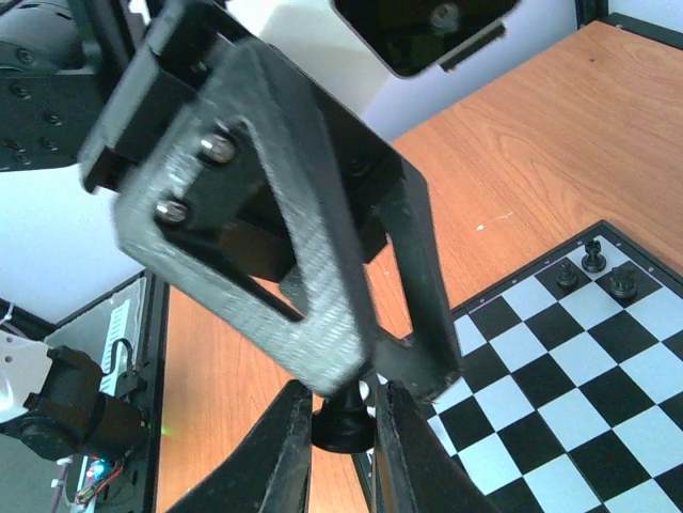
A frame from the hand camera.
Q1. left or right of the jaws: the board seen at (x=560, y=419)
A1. Right.

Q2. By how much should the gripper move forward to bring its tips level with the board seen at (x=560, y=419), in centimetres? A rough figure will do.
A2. 13 centimetres.

